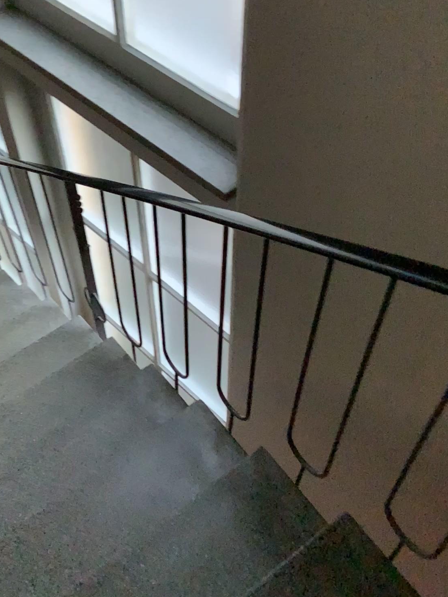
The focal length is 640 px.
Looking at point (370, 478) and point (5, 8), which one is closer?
point (370, 478)

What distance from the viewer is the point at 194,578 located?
1639 millimetres

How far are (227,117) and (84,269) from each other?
3.66 feet

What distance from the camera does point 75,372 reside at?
107 inches

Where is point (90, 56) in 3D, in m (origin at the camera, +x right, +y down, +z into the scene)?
(-0.54, -0.98, 2.55)

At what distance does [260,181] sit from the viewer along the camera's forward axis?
5.84 ft

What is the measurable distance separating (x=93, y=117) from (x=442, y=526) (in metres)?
1.92

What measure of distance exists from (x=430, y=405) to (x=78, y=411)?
1.26m

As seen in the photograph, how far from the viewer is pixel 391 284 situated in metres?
1.63

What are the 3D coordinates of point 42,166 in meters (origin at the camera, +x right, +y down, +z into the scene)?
(-0.81, -0.59, 2.85)

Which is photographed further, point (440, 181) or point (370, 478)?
point (370, 478)

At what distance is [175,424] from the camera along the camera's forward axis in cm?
216

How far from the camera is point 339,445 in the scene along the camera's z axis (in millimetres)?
2283

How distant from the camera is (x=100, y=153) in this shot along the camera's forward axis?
11.0ft

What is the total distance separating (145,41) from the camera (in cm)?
226

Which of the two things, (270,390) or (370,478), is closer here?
(370,478)

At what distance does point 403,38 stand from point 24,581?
5.37 feet

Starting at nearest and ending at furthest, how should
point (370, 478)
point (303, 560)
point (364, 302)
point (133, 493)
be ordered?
point (303, 560)
point (364, 302)
point (133, 493)
point (370, 478)

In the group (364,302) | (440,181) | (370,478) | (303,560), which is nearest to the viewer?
(440,181)

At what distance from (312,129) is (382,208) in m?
0.25

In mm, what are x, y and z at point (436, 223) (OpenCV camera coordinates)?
(473, -166, 1418)

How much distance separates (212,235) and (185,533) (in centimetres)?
99

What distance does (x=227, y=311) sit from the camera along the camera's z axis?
2.56 metres
